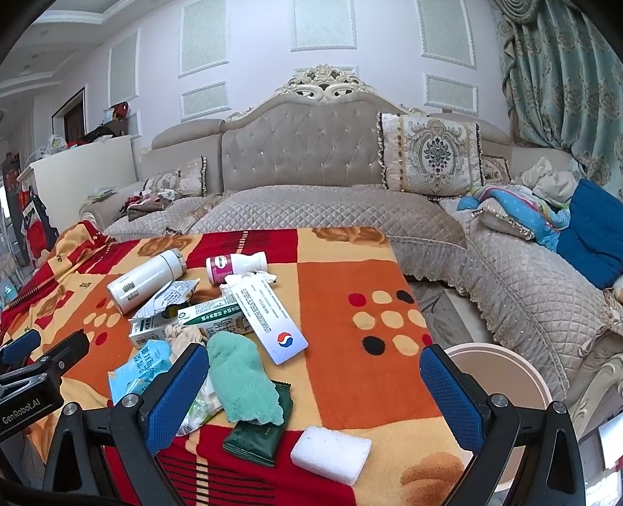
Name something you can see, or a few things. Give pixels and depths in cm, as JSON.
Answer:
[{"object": "blanket", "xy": [348, 295], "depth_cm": 38.7}, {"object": "flask", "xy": [145, 281], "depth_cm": 38.0}, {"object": "sofa", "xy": [308, 165], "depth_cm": 155.3}, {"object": "sponge", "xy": [331, 454], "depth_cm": 14.8}, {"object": "bin", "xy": [503, 365], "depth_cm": 31.4}, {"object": "small bottle", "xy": [235, 267], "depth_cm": 42.2}]

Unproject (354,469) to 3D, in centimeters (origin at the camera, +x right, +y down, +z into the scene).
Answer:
(3.3, 16.0, 13.4)

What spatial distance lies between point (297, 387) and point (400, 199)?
117.5 centimetres

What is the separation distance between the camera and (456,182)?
51.98 inches

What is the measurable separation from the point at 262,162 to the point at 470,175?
4.444 ft

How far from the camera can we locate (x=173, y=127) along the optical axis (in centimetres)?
169.0

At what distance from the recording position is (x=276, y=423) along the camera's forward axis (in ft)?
0.61

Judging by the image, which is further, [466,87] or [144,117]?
[144,117]

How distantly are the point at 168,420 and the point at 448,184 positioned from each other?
5.336 feet

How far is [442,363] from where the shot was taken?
0.279ft

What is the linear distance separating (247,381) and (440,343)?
911mm

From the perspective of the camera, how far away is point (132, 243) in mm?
665

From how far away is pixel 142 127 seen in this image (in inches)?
68.54

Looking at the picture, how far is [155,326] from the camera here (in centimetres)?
29.8

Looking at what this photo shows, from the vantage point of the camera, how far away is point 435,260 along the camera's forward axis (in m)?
1.12

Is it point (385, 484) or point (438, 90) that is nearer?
point (385, 484)

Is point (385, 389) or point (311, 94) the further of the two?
point (311, 94)

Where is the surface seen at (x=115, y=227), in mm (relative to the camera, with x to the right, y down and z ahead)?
(-1264, -199, 1262)
